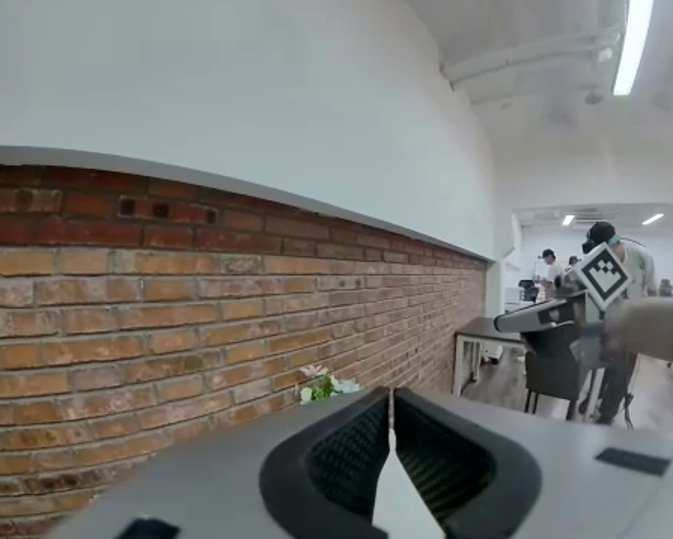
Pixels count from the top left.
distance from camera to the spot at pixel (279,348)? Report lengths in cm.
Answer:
66.9 cm
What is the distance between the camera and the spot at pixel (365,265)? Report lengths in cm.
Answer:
93.8 cm
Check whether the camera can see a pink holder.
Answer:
Nope
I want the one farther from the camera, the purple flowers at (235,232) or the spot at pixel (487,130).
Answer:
Not in this picture
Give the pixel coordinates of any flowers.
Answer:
(325,383)
